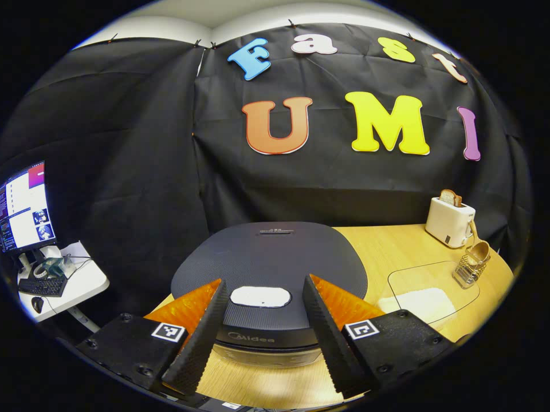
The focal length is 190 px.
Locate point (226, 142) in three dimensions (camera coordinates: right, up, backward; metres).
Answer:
(-0.211, 0.317, -0.728)

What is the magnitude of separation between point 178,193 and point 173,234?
224 millimetres

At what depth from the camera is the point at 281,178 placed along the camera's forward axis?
2.322 feet

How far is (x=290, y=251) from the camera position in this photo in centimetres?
19.7

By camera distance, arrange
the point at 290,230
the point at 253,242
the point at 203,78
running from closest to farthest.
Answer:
the point at 253,242 < the point at 290,230 < the point at 203,78

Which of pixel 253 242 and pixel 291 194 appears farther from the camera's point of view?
pixel 291 194

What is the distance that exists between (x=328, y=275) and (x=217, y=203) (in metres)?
0.78

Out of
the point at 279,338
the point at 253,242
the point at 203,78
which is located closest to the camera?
the point at 279,338

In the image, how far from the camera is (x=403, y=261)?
0.39 m

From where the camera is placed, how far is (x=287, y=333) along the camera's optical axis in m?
0.10

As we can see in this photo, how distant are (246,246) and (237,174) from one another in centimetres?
59.2

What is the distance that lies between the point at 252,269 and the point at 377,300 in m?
0.30

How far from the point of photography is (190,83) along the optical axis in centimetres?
66.7

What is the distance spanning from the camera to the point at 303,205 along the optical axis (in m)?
0.73

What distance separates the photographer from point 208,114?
718 millimetres

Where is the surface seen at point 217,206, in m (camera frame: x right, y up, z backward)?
(-0.282, -0.001, -0.861)

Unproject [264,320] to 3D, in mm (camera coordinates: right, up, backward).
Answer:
(-6, -91, -104)

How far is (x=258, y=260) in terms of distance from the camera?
181 millimetres

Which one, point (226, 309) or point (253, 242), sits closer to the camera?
point (226, 309)

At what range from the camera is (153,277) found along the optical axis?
680 millimetres

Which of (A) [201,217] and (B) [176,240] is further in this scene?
(A) [201,217]

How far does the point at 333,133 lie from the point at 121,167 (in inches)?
34.34

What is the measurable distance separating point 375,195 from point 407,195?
0.458ft
